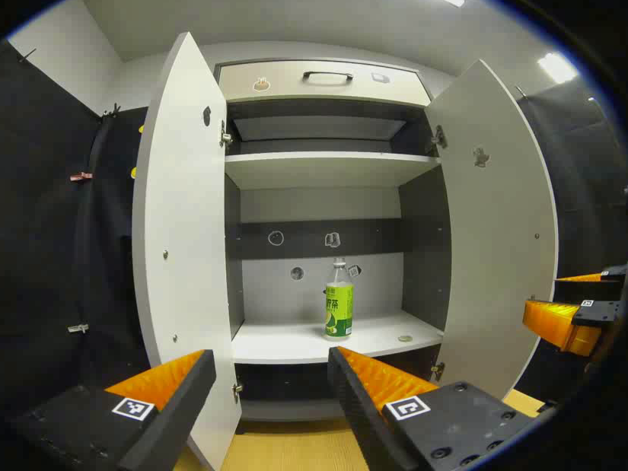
the depth at pixel 467,199?
A: 62.0 centimeters
B: 40.9 centimeters
C: 94.1 centimeters
B
In terms of distance to the camera, which is greater: pixel 424,192 or pixel 460,297?
A: pixel 460,297
B: pixel 424,192
B
From this vantage point, how far off is pixel 374,232?
A: 274.8 centimeters
B: 38.6 centimeters
C: 142.8 centimeters
D: 74.2 centimeters
D
From the camera's point of view, is pixel 280,320 more than 50 centimeters away?
A: No
B: Yes
B
Does pixel 194,380 appear deeper in the image than pixel 474,272?
A: No
B: Yes
A
What's the as-the-crow-flies distance from pixel 424,192 to pixel 280,320?
A: 57.7 centimeters
B: 32.9 centimeters
A
